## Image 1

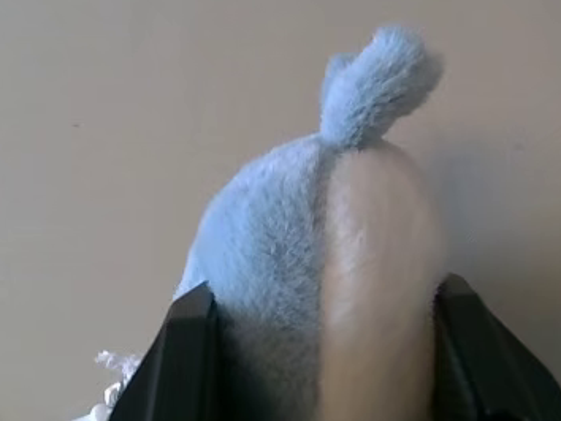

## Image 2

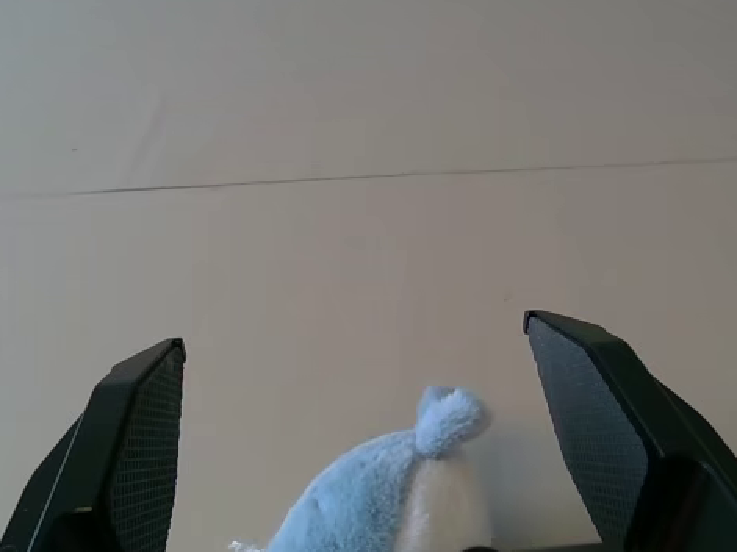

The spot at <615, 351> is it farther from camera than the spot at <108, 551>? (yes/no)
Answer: yes
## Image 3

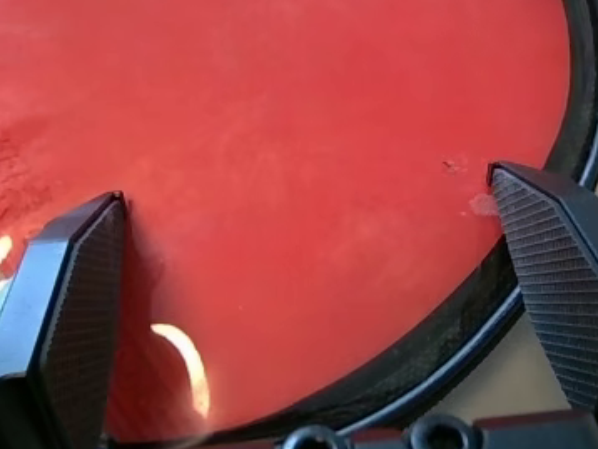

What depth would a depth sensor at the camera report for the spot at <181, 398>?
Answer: 11.7 cm
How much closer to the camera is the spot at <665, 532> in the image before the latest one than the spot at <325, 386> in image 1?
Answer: 2.2 cm
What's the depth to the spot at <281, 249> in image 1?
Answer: 11.4 cm
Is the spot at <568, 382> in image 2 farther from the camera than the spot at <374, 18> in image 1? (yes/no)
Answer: no
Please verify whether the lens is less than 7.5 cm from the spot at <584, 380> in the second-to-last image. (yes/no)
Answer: no
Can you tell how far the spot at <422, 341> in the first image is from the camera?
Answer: 11.3 cm
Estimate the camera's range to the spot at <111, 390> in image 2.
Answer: 9.9 cm
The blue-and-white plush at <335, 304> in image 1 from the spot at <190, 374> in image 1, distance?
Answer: 2.8 cm
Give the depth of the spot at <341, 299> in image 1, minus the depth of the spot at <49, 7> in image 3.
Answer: -2.6 cm
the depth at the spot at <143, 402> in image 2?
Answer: 9.9 cm
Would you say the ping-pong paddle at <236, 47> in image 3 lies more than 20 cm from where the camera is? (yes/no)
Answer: no
